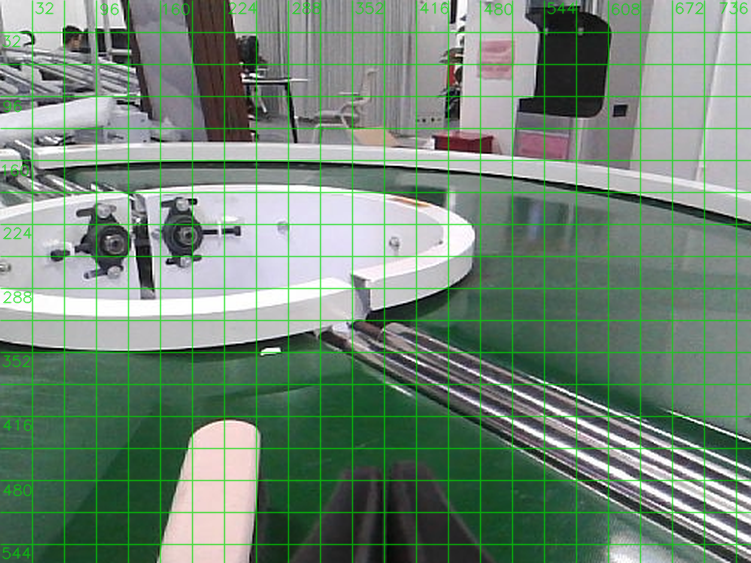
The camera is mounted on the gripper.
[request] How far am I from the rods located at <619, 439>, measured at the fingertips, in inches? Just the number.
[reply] 16.6
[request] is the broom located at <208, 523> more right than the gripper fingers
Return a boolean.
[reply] False
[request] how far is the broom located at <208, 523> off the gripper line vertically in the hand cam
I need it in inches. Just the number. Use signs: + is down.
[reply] 4.7
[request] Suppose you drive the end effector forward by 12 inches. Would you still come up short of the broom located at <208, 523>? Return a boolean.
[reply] False
